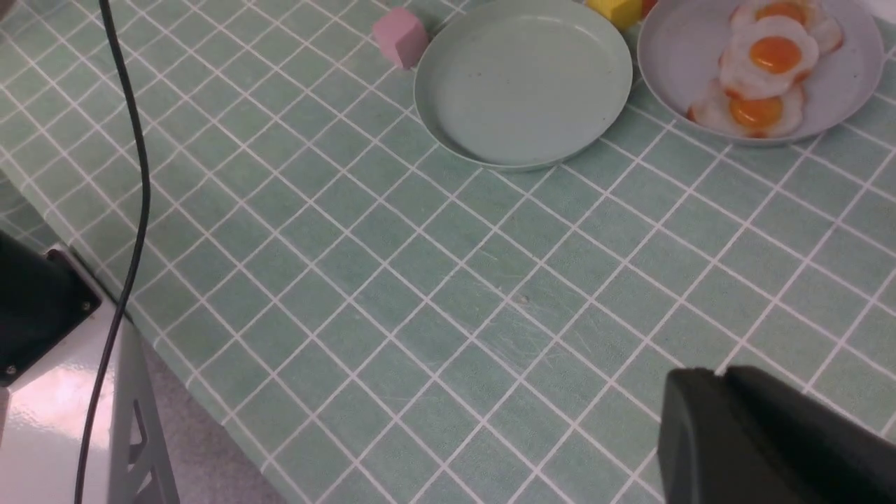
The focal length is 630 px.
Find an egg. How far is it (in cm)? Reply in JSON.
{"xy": [766, 117], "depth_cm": 50.3}
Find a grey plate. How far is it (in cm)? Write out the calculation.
Location: (523, 79)
Edge pixels: (414, 85), (630, 85)
Size in the image = 630 - 414 = 216 px
True size: about 18.7 cm
Depth = focal length * true size / size in the image = 630 * 18.7 / 216 = 54.5 cm
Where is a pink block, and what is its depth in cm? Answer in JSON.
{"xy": [400, 33], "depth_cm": 57.5}
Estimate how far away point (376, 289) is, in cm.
50.4
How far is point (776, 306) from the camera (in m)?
0.447
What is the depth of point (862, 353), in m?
0.424
